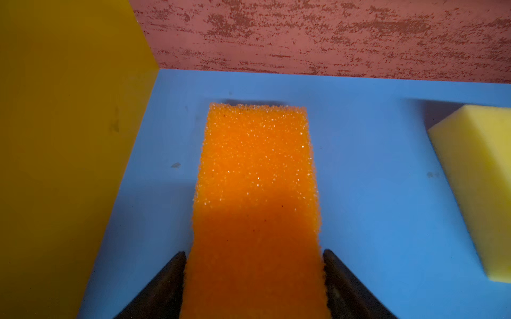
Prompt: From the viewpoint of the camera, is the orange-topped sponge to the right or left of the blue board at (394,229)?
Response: left

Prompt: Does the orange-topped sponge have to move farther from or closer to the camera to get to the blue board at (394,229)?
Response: farther

